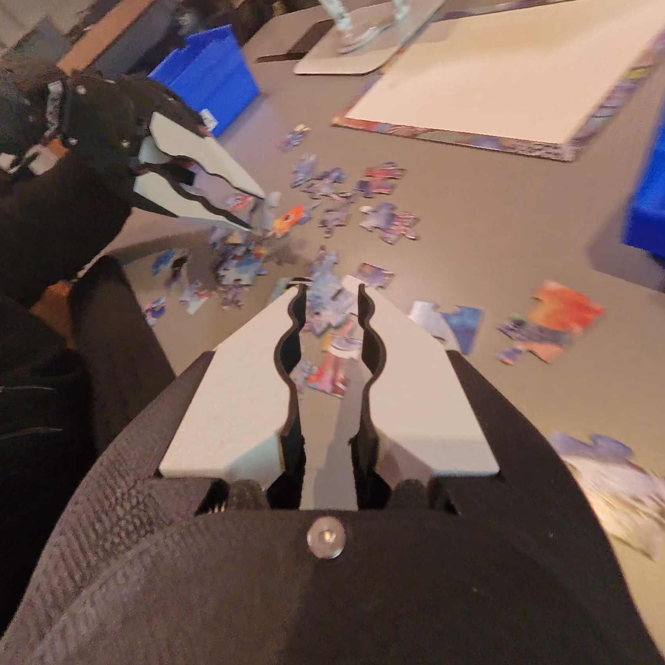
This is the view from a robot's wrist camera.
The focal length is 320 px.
<question>closer to camera: point (203, 342) or point (67, 308)?</question>
<answer>point (203, 342)</answer>
<question>Point (552, 101) nearer to the lens than point (83, 298)? Answer yes or no.</question>
<answer>Yes</answer>
<question>Say which is more distant from the camera: point (220, 170) or point (317, 15).</question>
<answer>point (317, 15)</answer>
<question>Estimate how far from the lens point (111, 467) is. Give it in cm.</question>
<answer>6.4</answer>
<question>need distance point (203, 342) to point (220, 170)
Give it in cm.</question>
<answer>16.9</answer>
